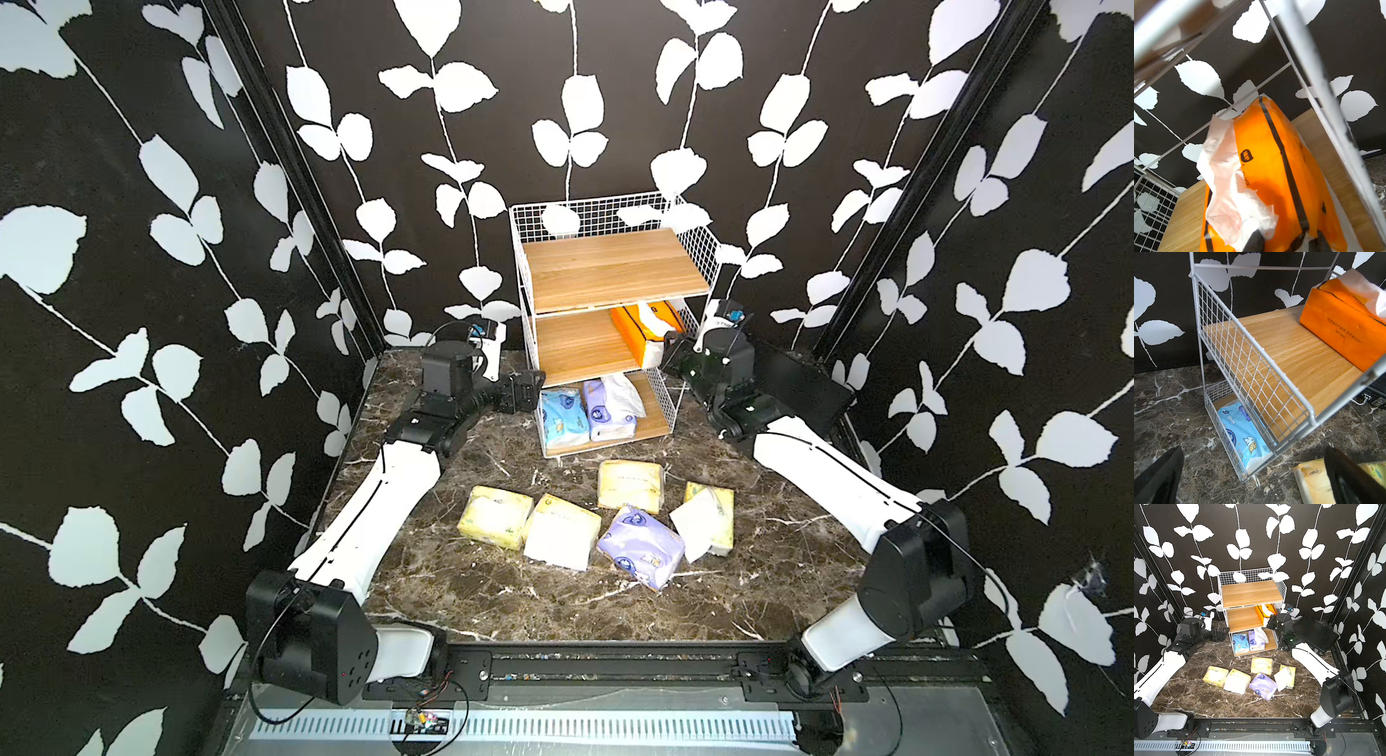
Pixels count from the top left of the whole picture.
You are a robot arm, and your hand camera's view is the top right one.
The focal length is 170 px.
finger alignment to the orange-and-white tissue box at pixel (1269,166) - Left by 0.010 meters, up by 0.022 meters.
the orange-and-white tissue box at pixel (1269,166) z-depth - 0.112 meters.
